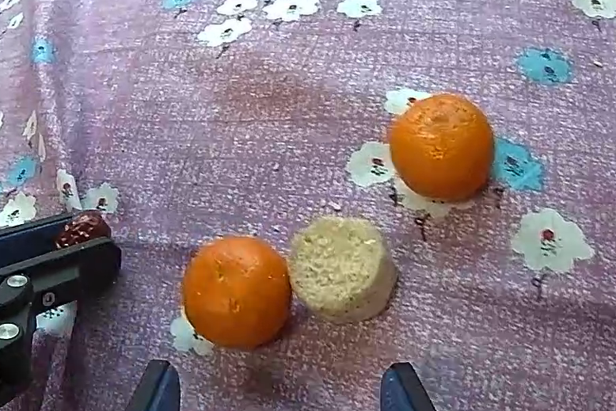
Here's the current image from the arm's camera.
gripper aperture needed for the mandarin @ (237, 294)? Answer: 0.033 m
